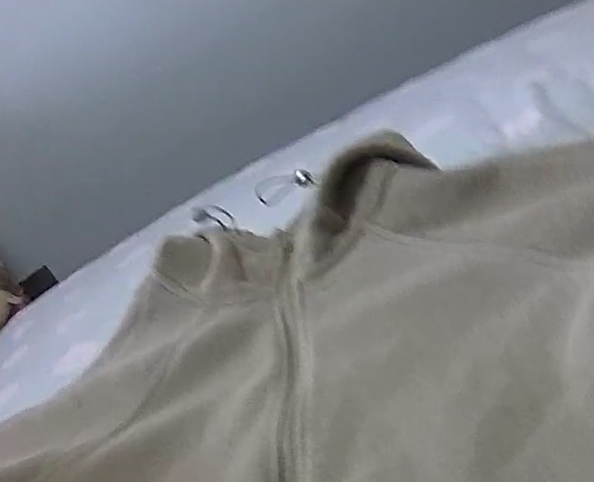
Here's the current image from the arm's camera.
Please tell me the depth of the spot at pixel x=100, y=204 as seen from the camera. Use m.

2.018 meters

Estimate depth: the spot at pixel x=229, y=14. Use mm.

1768 millimeters

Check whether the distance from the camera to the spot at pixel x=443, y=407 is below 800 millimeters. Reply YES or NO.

YES

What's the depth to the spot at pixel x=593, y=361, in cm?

31.0 centimeters

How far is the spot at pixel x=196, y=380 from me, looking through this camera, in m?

0.495 meters

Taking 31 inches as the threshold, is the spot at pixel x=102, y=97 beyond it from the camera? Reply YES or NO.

YES

